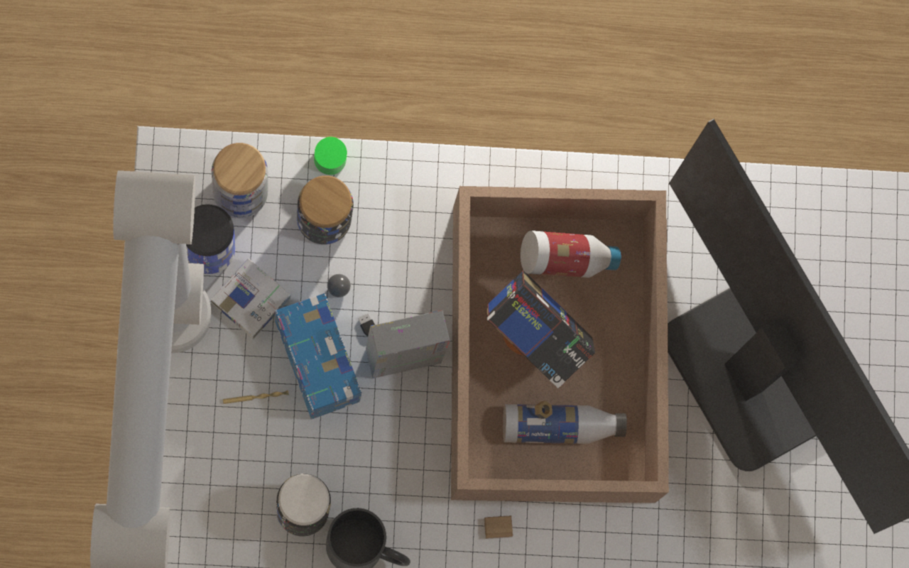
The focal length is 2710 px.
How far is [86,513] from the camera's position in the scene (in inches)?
168.65

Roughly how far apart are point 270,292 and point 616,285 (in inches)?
17.49

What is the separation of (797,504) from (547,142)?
115.1cm

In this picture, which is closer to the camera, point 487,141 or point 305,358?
point 305,358

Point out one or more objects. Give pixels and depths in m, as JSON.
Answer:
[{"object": "jar", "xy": [240, 179], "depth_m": 3.349}, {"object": "bottle", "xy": [560, 424], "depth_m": 3.407}]

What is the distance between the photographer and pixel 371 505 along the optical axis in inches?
134.74

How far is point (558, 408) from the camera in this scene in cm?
341.8

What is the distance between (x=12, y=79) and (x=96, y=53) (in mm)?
142

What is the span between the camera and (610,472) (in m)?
3.448

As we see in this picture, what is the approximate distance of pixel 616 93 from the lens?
4473mm

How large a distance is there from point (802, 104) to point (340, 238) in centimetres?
126.9

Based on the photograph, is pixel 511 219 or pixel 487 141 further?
pixel 487 141

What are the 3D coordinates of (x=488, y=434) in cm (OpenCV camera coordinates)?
(4.4, 19.1, 344.7)

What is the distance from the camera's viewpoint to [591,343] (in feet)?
11.039

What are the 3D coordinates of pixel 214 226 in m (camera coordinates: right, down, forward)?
(-0.297, -0.071, 3.353)

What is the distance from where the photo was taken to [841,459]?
3.289 metres

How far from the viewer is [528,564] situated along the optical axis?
3.422 m
